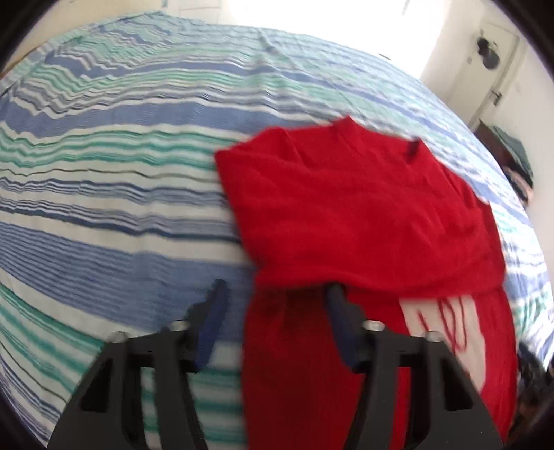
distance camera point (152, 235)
around 0.130 metres
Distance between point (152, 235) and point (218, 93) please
around 0.218 metres
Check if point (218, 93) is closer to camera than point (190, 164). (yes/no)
no
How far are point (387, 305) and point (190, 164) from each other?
around 0.194 metres
